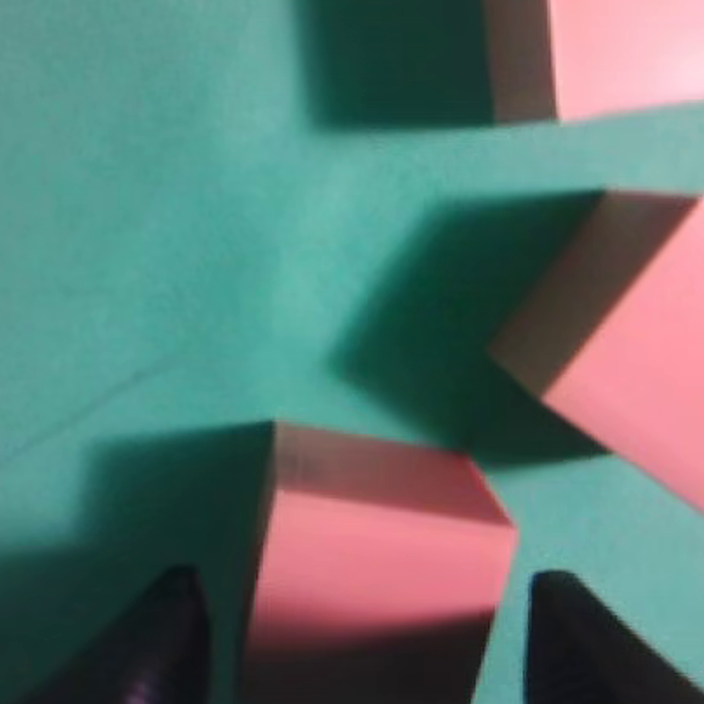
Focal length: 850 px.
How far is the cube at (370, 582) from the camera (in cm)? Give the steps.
True span ≈ 3.0 cm
Edges: (256, 564), (499, 603)
Apparent span = √((499 - 256)² + (603 - 564)²) = 246 px
Depth = focal length × true span / apparent span = 850 × 3.0 / 246 = 10.4 cm
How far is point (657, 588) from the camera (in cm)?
14.5
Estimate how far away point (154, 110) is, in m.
0.12
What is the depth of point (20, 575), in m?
0.13
